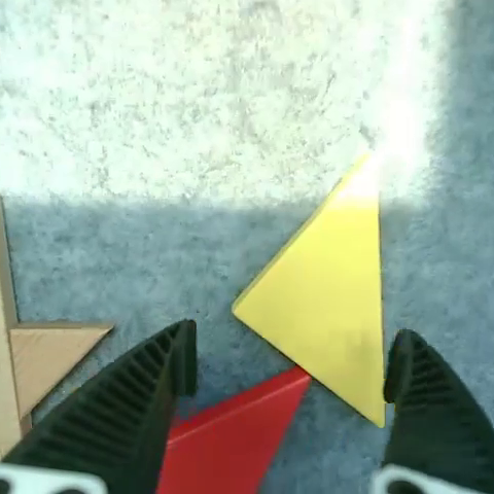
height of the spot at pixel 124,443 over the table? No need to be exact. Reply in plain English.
It's 0.08 m up.
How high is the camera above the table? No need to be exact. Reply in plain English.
The camera is at 0.15 m.
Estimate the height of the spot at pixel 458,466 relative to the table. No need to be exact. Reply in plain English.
Its height is 0.08 m.
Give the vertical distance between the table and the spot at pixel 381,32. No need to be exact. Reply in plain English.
It's 0.00 m up.
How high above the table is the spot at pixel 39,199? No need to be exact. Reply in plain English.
Its height is 0.00 m.
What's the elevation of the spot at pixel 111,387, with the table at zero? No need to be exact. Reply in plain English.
Its height is 0.06 m.
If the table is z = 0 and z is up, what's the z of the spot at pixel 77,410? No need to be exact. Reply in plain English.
It's 0.07 m up.
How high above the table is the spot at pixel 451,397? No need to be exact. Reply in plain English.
It's 0.07 m up.
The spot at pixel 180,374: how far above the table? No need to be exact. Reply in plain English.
Its height is 0.05 m.
